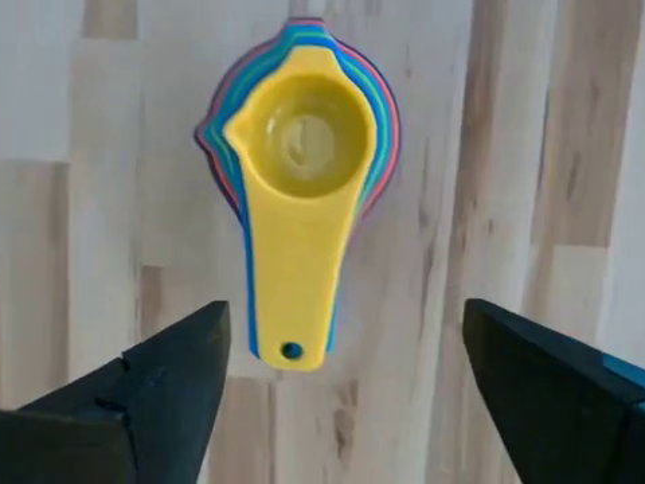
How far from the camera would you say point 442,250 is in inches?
9.78

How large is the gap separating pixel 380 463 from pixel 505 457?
0.074 metres

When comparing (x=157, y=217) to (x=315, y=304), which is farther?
(x=157, y=217)

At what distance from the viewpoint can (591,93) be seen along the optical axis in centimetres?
23.8

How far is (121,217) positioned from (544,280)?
24.6 cm

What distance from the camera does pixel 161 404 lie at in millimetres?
66

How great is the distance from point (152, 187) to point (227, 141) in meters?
0.097

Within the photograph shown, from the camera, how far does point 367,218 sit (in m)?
0.247

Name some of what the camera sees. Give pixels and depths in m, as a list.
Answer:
- yellow cup (301, 135): 0.180 m
- yellow handle (292, 303): 0.184 m

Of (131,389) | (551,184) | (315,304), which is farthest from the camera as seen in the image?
(551,184)

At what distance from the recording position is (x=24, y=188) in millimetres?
249

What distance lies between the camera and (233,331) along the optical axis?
256 millimetres

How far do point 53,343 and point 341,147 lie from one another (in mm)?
215

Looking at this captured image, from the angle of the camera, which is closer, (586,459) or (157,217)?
(586,459)

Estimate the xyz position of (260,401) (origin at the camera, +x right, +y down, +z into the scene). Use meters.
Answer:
(-0.038, 0.096, 0.260)

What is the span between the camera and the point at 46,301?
25.6cm

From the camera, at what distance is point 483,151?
242 millimetres

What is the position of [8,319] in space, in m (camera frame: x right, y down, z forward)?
(-0.192, 0.047, 0.257)
